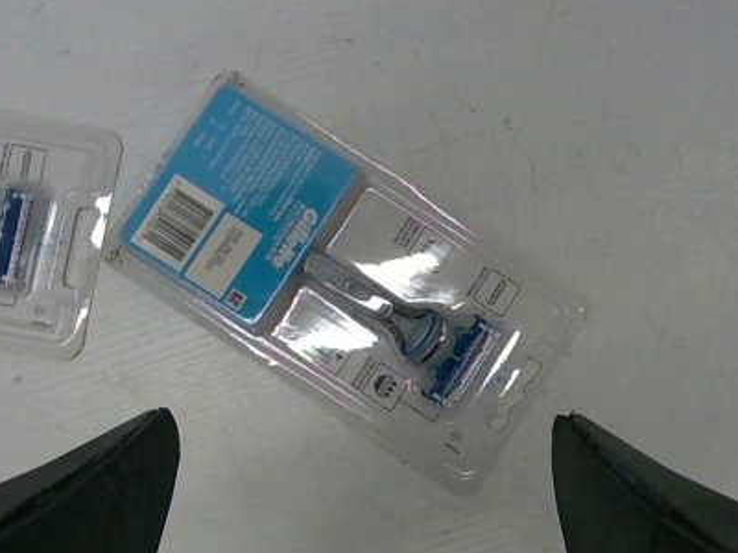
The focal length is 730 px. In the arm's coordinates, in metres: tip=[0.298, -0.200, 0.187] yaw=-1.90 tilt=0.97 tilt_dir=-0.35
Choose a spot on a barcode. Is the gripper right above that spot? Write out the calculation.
Barcode: pixel (176, 227)
Spot straight below the gripper: (368, 414)
Gap right in the image ≈ -0.080 m
Gap up in the image ≈ 0.075 m
Image right, in the arm's axes = (cos(yaw), sin(yaw)) = (cos(-1.90), sin(-1.90)) = (-0.323, -0.946)
Image up, in the arm's axes = (-sin(yaw), cos(yaw)) = (0.946, -0.323)
Move = gap right × image right + gap up × image up = -0.080 × (-0.323, -0.946) + 0.075 × (0.946, -0.323) = (0.097, 0.051) m
Goal = tip + move = (0.298, -0.200) + (0.097, 0.051) = (0.395, -0.149) m
Distance to move = √(0.097² + 0.051²) = 0.110 m
Lined up (within 0.02 m)? 0.110 ≥ 0.02, so no
